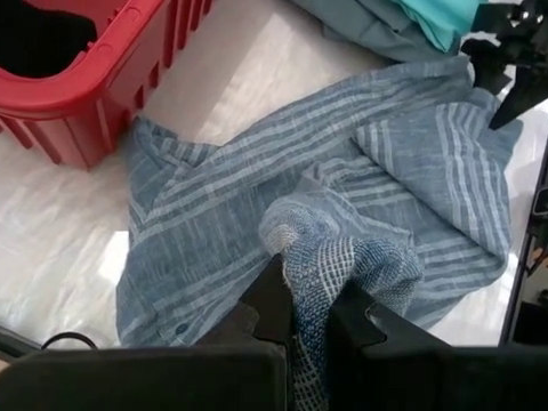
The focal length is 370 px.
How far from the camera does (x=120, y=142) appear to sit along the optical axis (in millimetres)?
409

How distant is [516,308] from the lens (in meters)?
0.497

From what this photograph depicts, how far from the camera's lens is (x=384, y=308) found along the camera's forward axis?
0.072m

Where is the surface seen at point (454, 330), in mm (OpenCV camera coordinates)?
(229, 158, 469)

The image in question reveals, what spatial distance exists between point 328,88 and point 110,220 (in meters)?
0.310

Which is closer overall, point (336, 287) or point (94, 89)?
point (336, 287)

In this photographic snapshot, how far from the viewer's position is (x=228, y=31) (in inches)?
18.91

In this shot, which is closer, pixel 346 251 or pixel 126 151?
pixel 346 251

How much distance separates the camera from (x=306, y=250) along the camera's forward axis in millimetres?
93

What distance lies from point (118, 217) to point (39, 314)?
120mm

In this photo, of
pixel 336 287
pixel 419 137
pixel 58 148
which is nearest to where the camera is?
pixel 336 287

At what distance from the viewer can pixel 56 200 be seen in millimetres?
382

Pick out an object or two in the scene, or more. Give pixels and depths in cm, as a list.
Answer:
- striped cloth (320,268): 8.7 cm

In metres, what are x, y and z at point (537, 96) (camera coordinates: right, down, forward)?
(0.305, -0.126, 0.435)

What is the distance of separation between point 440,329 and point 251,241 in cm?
26.6

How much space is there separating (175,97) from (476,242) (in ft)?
1.292

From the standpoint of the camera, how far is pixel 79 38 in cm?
35.9

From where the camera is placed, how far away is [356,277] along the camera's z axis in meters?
0.091
